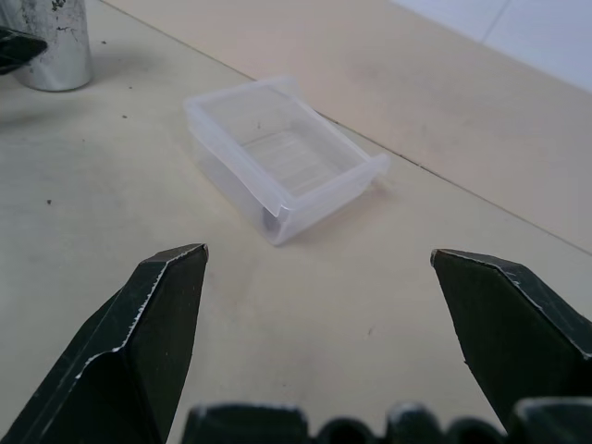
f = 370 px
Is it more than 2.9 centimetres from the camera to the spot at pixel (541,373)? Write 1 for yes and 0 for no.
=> 1
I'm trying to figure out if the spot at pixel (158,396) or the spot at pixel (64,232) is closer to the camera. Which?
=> The spot at pixel (158,396).
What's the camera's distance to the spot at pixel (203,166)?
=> Roughly 24.1 centimetres.
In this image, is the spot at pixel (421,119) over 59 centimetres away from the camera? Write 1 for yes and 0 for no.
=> 0
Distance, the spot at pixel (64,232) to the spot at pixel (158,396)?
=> Roughly 16.0 centimetres.
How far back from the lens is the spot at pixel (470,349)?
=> Roughly 8.4 centimetres.
